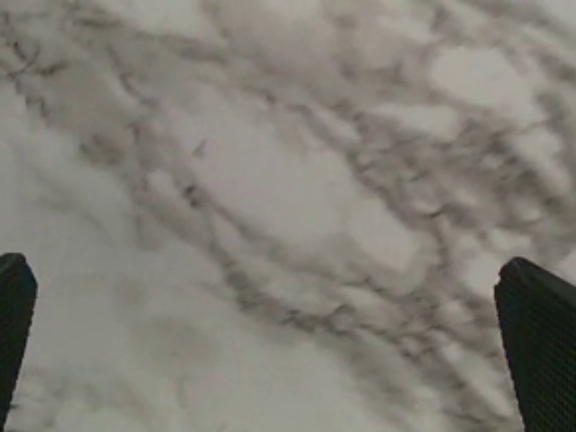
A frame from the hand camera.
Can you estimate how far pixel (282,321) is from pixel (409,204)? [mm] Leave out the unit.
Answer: 75
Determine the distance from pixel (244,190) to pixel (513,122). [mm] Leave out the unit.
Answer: 134
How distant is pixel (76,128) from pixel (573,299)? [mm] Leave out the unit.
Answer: 208
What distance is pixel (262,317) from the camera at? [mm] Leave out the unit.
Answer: 271
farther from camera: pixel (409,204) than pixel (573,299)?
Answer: Yes.
